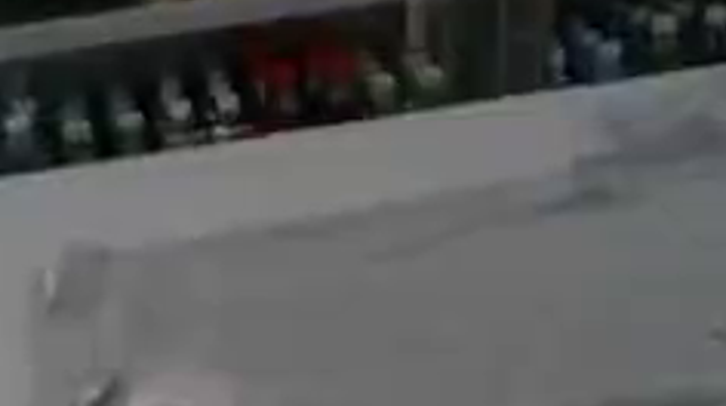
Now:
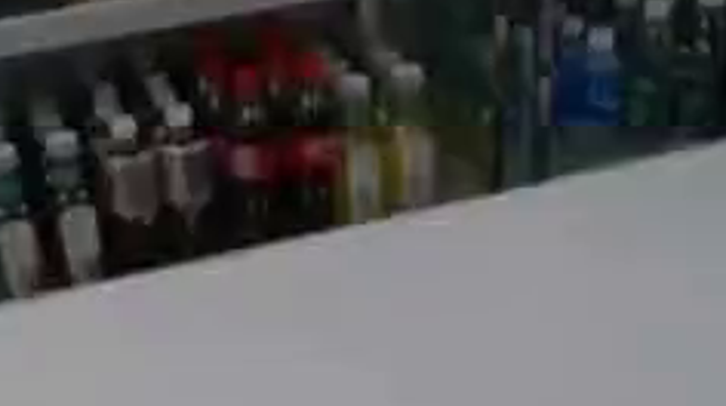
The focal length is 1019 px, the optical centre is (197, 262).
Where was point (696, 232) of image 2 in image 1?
[458, 144]
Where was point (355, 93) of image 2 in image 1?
[382, 89]
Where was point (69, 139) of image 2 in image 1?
[136, 118]
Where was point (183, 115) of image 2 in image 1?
[231, 102]
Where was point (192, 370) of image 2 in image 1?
[108, 205]
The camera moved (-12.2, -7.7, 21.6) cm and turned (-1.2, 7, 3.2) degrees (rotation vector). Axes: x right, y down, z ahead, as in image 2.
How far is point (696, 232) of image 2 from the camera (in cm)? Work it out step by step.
In image 1: (458, 144)
Lens distortion: small
With the camera's turn undone = (458, 144) rotated by (1.2, -7, -3.2) degrees = (322, 115)
Parallax in x = 322 - 696 = -374 px
Pixels from centre = 322 - 197 = 125 px
Depth = (focal length * move right - pixels from centre * move ahead) / parallax = (1019 * (-12.2) - 125 * 21.6) / (-374) = (-12431.8 - 2700) / (-374) = -15131.8 / (-374) = 40.5 cm
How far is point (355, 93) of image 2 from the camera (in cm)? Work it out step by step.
In image 1: (382, 89)
Lens distortion: small
With the camera's turn undone = (382, 89) rotated by (1.2, -7, -3.2) degrees = (246, 63)
Parallax in x = 246 - 355 = -109 px
Pixels from centre = 246 - 197 = 49 px
Depth = (focal length * move right - pixels from centre * move ahead) / parallax = (1019 * (-12.2) - 49 * 21.6) / (-109) = (-12431.8 - 1058.4) / (-109) = -13490.2 / (-109) = 123.8 cm
